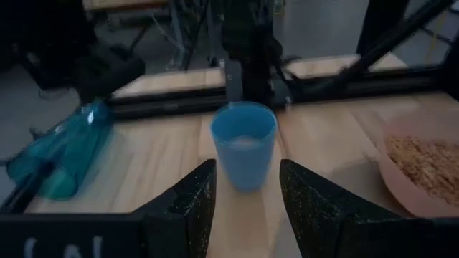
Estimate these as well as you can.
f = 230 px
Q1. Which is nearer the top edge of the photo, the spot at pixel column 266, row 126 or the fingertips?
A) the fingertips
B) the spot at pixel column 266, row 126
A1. B

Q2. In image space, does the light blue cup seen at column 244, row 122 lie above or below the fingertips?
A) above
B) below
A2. A

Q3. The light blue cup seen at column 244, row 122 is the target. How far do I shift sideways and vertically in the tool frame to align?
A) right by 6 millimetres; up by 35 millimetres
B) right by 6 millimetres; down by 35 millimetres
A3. B

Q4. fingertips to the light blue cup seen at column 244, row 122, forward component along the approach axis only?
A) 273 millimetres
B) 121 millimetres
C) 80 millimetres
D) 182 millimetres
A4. D

